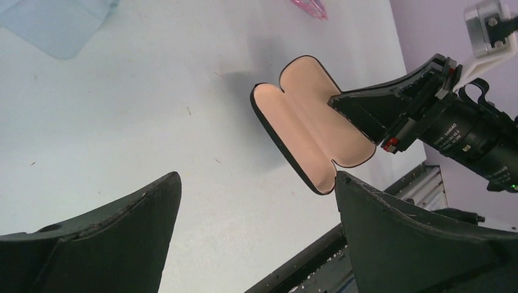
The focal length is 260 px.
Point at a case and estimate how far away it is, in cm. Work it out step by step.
Position in the image: (317, 138)
Opposite edges: (280, 76), (340, 166)
Span in pixels = sqrt((340 - 280)**2 + (166 - 76)**2) = 108 px
True span ~ 14.2 cm
Depth = focal length * true span / span in pixels = 260 * 14.2 / 108 = 34.2 cm
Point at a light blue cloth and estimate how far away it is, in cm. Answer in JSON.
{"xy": [56, 24], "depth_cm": 24.2}
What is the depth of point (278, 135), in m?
0.31
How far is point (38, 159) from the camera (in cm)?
22.5
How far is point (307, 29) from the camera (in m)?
0.46
